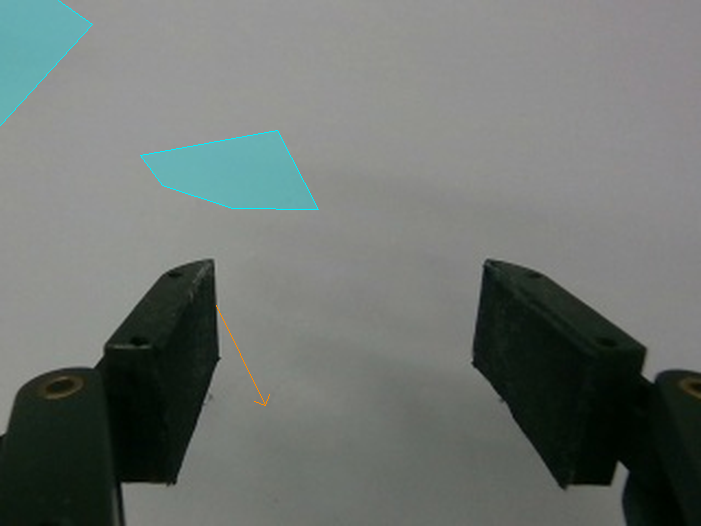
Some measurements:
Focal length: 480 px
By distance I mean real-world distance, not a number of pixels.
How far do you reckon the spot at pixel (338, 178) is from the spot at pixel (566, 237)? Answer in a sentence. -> The spot at pixel (338, 178) and the spot at pixel (566, 237) sit about 7.6 centimeters from each other.
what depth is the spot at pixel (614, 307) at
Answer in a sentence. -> The spot at pixel (614, 307) is at a depth of 14.3 centimeters.
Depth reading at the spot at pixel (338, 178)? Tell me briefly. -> The spot at pixel (338, 178) sits 16.8 centimeters from the camera.
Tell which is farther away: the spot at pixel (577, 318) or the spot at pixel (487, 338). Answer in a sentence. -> Of the two, the spot at pixel (577, 318) and the spot at pixel (487, 338), the farther is the spot at pixel (487, 338).
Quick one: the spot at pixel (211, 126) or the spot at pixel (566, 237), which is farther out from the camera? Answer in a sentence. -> Of the pair the spot at pixel (566, 237) and the spot at pixel (211, 126), the one farther out is the spot at pixel (211, 126).
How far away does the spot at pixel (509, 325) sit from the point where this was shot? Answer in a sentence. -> The range from the camera to the spot at pixel (509, 325) is 9.1 centimeters.
